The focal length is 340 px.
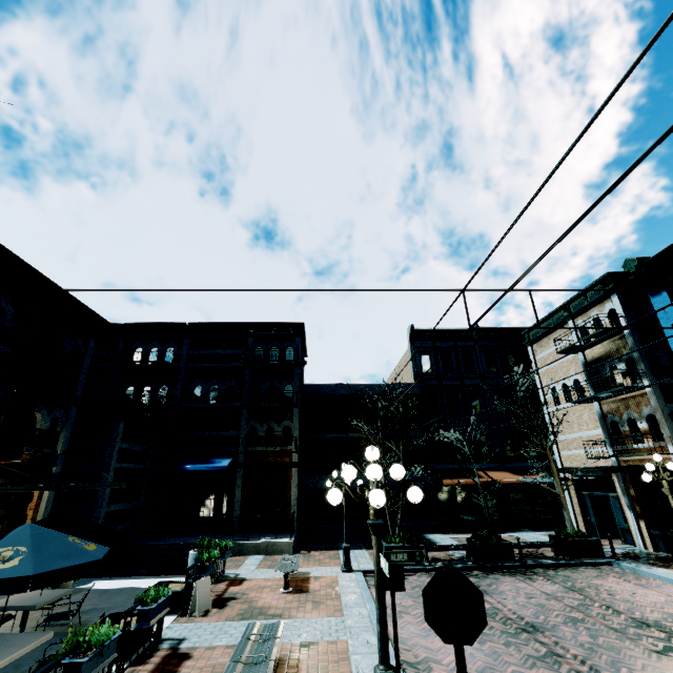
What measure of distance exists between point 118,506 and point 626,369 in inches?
891

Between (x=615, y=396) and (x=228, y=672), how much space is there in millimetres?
18487

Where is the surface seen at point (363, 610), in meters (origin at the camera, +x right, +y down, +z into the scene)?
(0.70, 7.13, 8.76)

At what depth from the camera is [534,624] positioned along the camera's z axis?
26.6 feet

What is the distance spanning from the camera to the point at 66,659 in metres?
4.66

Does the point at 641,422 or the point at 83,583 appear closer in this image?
the point at 83,583

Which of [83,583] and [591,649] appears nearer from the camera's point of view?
[591,649]

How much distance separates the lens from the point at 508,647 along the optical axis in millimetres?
7066

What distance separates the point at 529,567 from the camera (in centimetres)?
1272

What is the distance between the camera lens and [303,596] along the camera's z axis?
993 cm

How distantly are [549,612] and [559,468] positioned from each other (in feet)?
41.8

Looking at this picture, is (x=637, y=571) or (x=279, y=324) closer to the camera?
(x=637, y=571)

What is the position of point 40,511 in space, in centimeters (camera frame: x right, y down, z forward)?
(-1028, 608, 1169)

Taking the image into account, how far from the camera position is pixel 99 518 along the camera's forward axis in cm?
1313

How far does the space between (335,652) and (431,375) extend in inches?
776

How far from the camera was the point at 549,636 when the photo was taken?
746 centimetres

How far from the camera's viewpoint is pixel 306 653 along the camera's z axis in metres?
6.77

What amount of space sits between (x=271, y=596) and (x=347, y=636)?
3.61 meters

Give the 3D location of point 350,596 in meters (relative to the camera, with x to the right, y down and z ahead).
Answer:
(0.41, 7.55, 9.77)

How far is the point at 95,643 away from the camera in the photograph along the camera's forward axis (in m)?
4.93

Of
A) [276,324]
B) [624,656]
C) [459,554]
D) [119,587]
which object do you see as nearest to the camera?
[624,656]

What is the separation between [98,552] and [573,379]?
2152cm

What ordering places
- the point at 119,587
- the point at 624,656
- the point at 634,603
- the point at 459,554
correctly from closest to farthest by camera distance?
1. the point at 624,656
2. the point at 634,603
3. the point at 119,587
4. the point at 459,554
